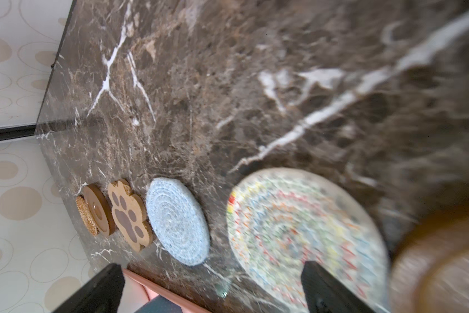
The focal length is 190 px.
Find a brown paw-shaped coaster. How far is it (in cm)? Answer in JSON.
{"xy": [128, 210], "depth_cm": 29.3}
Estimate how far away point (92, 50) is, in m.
0.233
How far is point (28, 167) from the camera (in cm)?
65.6
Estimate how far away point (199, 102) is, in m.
0.152
